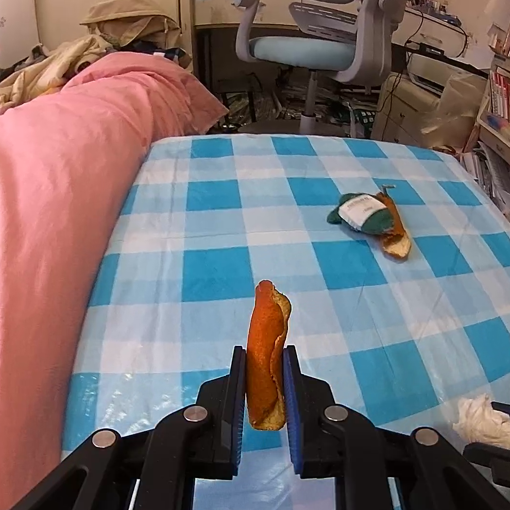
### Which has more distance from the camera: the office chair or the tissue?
office chair

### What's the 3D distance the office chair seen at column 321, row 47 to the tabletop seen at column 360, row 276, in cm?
61.8

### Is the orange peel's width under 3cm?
yep

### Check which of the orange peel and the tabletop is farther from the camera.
tabletop

